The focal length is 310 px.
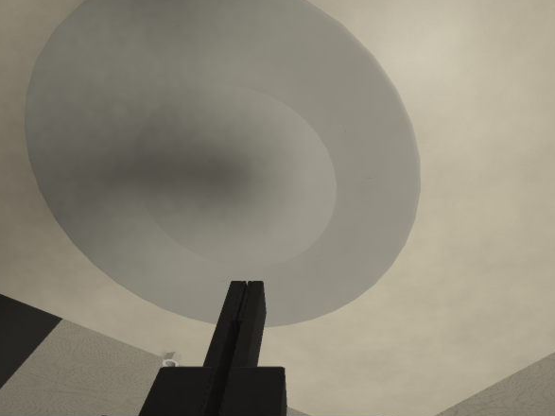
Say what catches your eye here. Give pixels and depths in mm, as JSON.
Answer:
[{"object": "plate", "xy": [222, 147], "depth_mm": 212}, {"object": "nut", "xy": [171, 359], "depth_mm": 339}]

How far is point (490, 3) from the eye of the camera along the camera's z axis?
150 millimetres

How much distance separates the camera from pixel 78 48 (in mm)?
177

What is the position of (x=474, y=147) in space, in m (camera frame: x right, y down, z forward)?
(0.132, -0.041, 0.189)

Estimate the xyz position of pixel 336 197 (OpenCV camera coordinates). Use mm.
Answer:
(44, -8, 219)

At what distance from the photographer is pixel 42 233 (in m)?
0.278

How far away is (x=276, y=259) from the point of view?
0.256 meters

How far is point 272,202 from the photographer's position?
228 mm

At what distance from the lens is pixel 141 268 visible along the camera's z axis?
10.36 inches

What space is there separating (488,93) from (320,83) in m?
0.103

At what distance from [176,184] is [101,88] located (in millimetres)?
72

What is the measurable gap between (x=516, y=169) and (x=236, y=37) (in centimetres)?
19.9

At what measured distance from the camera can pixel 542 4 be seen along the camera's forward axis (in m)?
0.147

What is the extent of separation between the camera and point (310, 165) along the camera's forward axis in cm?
20.9
